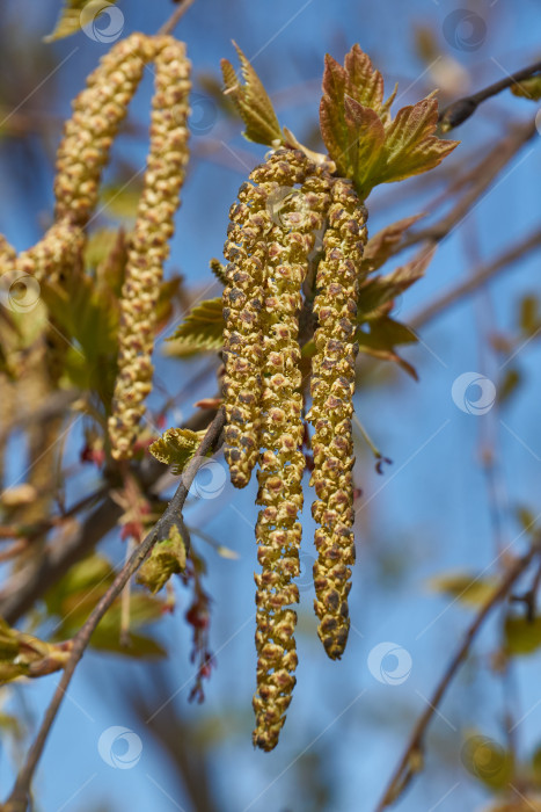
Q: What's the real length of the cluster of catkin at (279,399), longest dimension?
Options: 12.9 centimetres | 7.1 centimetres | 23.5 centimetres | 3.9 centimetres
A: 7.1 centimetres
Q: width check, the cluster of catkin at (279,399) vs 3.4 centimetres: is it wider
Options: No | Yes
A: No
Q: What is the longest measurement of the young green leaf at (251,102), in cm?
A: 1.5 centimetres
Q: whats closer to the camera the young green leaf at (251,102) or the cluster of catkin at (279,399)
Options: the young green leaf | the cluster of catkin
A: the cluster of catkin
